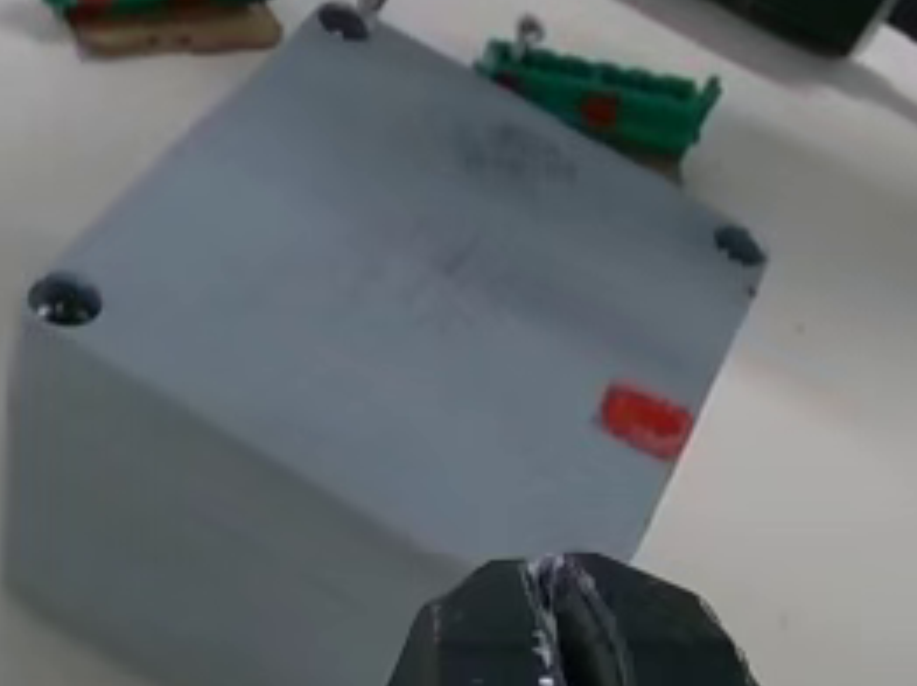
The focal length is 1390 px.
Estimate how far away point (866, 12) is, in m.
0.300
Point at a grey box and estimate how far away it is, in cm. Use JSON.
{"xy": [386, 341], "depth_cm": 15.7}
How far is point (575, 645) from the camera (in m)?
0.080
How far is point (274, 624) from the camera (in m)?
0.159
